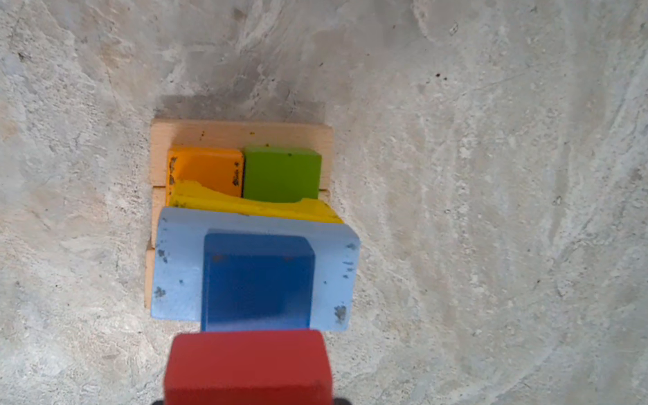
Prompt: dist the green brick at (281,172) to the orange brick at (203,168)? Round it. Tell me briefly.
Response: Estimated: 3 cm.

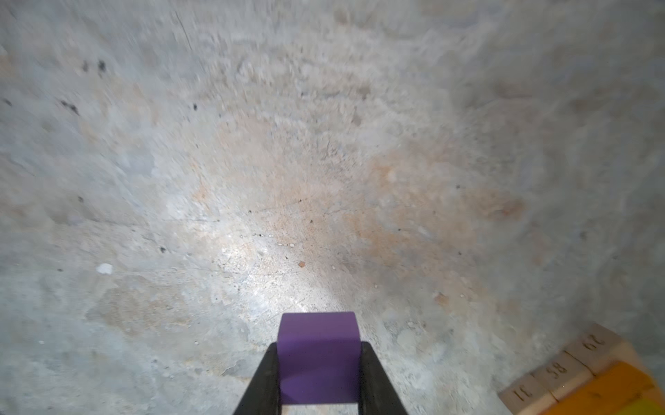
Prompt: dist pixel (290,343) to the purple cube at (316,334)? Round it. Tell me briefly.
Response: Estimated: 1 cm.

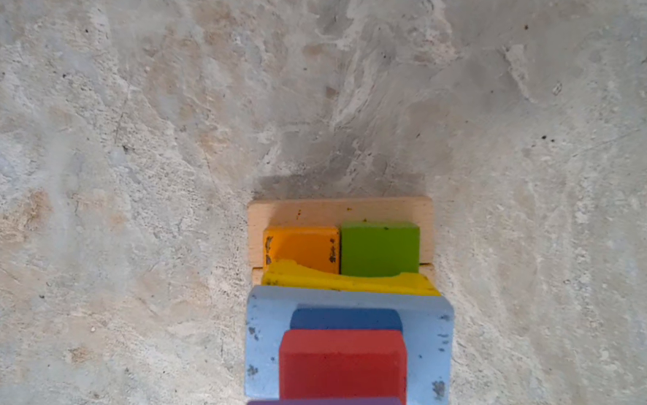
Prompt: dist the orange brick at (301,245) to the tower at (347,317)? Round it. Tell me briefly.
Response: Estimated: 5 cm.

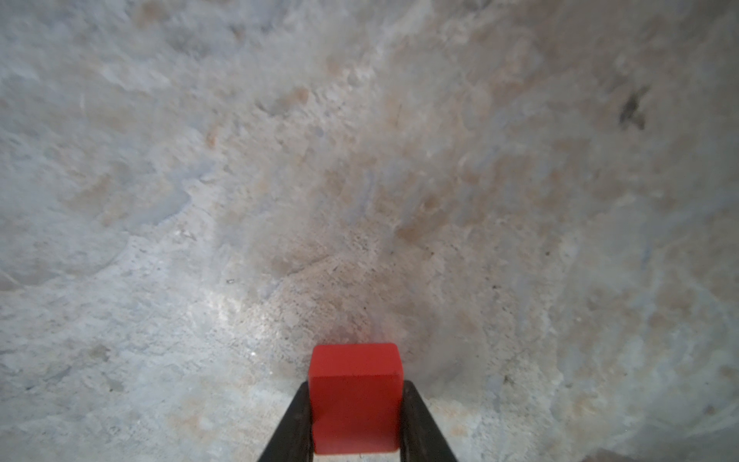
Prompt: dist the red cube at (355,395) to pixel (593,230)? Round it. Tell me briefly.
Response: Estimated: 9 cm.

